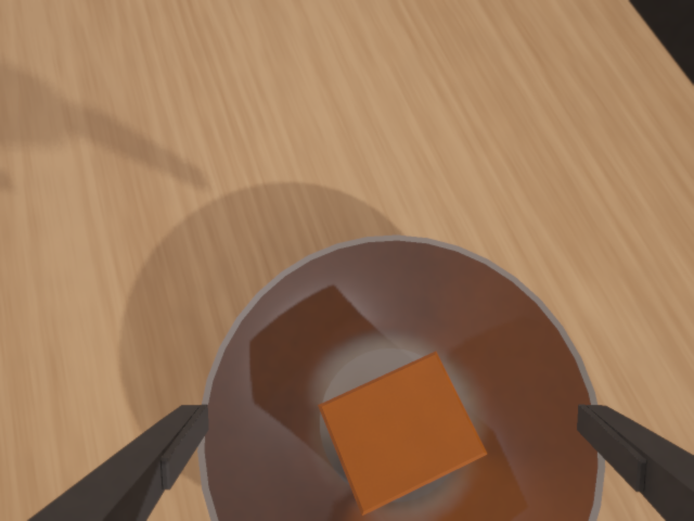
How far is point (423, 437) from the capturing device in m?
0.188

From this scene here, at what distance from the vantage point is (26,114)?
1.058 ft

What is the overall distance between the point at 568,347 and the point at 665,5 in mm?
582

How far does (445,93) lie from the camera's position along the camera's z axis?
1.042 ft

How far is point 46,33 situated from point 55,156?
4.37 inches

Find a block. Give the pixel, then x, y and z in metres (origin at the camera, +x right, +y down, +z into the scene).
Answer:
(400, 432), at (0.022, 0.070, 0.189)

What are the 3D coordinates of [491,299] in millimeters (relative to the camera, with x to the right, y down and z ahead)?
(74, 20, 237)

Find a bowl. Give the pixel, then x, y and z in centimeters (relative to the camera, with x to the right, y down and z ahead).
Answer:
[370,334], at (1.3, 4.2, 26.0)

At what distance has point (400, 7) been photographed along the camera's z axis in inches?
13.55

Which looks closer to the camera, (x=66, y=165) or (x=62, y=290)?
(x=62, y=290)

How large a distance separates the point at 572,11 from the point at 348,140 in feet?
0.640

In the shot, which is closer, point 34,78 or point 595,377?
point 595,377

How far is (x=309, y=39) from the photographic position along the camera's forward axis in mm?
337

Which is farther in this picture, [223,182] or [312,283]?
[223,182]

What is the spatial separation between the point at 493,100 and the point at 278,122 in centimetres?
14.8

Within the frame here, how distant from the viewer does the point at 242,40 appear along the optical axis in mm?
338

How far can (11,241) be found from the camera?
29.1 centimetres

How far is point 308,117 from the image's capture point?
315mm

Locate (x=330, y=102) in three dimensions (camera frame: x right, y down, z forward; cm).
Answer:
(-1.2, -10.9, 31.8)
